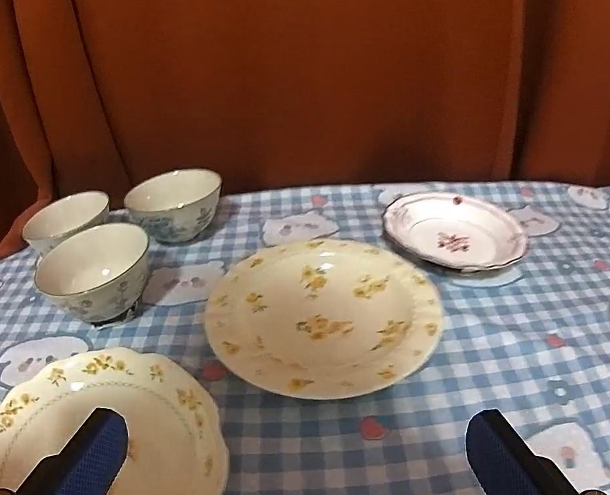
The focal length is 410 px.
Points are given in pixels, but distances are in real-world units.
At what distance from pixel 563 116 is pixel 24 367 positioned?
831 millimetres

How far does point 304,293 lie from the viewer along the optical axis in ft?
1.32

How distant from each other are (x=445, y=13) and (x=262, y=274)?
0.43 m

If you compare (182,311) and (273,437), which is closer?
(273,437)

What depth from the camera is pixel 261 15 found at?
471 millimetres

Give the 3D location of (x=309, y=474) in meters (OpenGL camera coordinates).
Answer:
(0.004, -0.155, -0.250)

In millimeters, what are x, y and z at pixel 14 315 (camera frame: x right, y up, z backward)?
(-361, -73, -408)

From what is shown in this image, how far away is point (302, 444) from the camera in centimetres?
27.1

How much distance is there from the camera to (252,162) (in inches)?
23.56

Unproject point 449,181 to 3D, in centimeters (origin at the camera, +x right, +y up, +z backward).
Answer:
(23.2, 11.1, -62.7)

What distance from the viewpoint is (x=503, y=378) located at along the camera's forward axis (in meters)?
0.31

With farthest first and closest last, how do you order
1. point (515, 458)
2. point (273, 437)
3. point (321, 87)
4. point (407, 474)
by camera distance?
point (321, 87)
point (273, 437)
point (407, 474)
point (515, 458)

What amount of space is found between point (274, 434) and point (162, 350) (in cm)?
14.1

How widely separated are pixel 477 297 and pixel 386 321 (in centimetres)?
11.7

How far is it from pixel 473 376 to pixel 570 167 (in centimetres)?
51.9

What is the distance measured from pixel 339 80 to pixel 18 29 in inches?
18.13

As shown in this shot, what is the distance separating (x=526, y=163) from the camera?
0.62 meters

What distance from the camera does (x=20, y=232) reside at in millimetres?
528

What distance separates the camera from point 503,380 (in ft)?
1.01

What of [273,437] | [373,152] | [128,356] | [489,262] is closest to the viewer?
[273,437]

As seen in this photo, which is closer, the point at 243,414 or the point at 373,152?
the point at 243,414

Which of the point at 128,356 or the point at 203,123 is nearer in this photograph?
the point at 128,356

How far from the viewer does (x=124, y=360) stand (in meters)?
0.30
